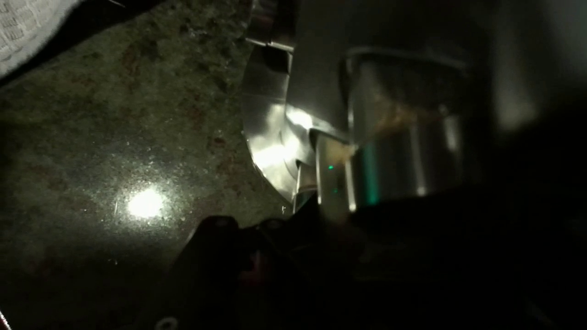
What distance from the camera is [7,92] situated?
24.9 cm

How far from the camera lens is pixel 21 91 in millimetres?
249

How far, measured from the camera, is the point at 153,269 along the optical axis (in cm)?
23.7

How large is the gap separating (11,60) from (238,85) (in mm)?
164

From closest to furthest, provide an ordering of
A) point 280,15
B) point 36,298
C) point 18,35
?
point 280,15
point 36,298
point 18,35

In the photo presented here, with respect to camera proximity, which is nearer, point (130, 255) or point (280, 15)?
point (280, 15)

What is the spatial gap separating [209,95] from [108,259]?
139 millimetres

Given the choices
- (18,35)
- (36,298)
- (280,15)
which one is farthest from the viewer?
(18,35)

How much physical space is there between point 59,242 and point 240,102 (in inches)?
6.37

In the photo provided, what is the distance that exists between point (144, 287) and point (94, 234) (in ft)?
0.17

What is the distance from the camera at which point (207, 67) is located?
0.874ft

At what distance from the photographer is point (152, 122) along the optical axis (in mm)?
254

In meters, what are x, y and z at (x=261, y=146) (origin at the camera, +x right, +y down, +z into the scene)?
(-0.025, -0.014, 0.243)

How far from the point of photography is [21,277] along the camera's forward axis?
229 mm

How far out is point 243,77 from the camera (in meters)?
0.25

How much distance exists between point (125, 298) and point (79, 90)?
156 millimetres

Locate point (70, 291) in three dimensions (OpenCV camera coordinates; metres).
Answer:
(-0.153, 0.085, 0.230)

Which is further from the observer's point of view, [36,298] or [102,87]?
[102,87]

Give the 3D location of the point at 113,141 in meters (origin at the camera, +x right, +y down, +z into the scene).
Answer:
(-0.135, -0.018, 0.249)

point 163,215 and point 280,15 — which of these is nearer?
point 280,15

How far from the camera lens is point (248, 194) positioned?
9.92 inches

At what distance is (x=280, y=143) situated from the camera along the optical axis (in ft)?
0.78
